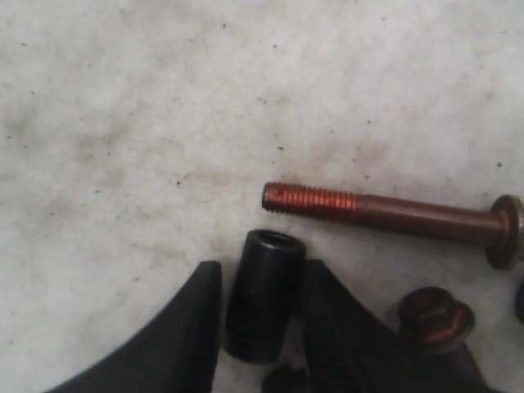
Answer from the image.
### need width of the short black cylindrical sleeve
Approximately 1.8 cm.

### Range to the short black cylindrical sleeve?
Approximately 11.0 cm.

